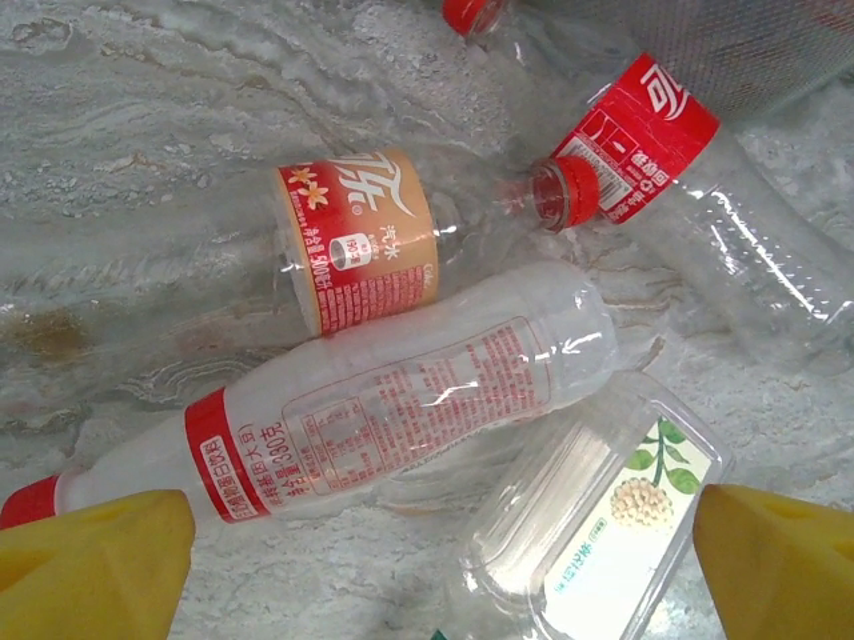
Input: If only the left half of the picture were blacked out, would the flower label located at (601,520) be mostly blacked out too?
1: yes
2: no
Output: 2
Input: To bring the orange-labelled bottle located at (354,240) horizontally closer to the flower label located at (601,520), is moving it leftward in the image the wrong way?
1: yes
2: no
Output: 1
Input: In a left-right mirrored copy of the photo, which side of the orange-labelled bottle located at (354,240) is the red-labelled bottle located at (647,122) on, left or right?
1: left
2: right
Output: 1
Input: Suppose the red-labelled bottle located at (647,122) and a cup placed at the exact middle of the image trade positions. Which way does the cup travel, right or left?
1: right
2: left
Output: 1
